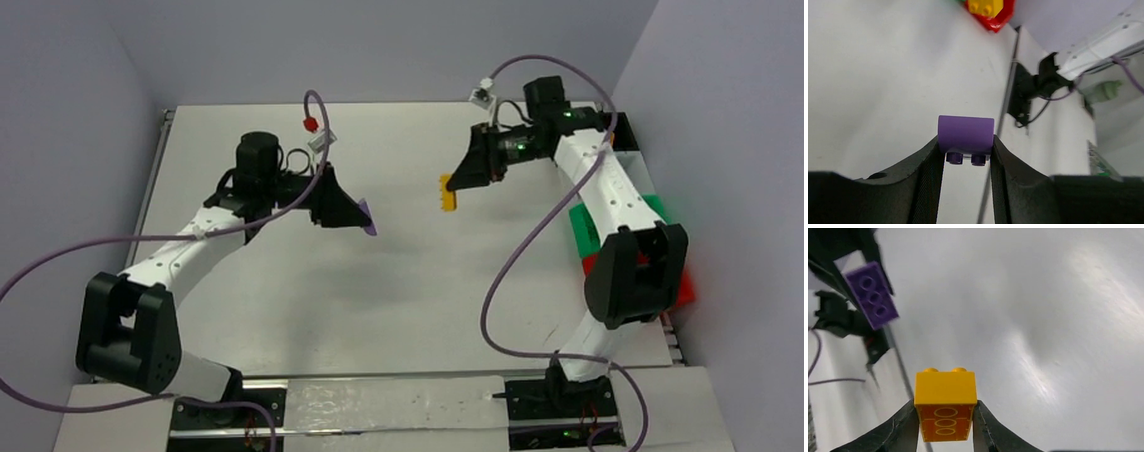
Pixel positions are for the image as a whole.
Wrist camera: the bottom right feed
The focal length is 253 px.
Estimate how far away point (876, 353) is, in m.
0.620
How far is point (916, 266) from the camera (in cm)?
56.4
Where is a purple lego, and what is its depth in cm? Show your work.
Pixel: (871, 293)
Edge pixels: (859, 267), (888, 322)
Size in pixels = sqrt((888 - 859)^2 + (322 - 267)^2) = 62 px
Actual size ≈ 6.0 cm
Depth = focal length * actual size / size in pixels = 253 * 6.0 / 62 = 24.5 cm
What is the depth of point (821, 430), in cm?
82.6
